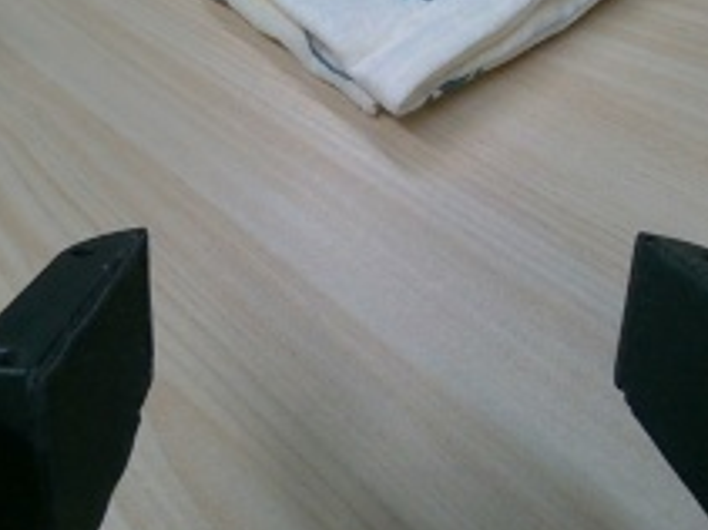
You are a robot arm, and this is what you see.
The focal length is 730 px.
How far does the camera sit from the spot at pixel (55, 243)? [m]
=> Approximately 0.180 m
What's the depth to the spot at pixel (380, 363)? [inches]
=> Approximately 5.8 in
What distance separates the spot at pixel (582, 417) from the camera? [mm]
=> Approximately 134 mm
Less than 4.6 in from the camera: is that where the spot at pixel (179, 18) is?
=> No
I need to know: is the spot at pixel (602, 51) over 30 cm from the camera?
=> No
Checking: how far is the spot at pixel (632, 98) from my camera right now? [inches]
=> Approximately 6.7 in
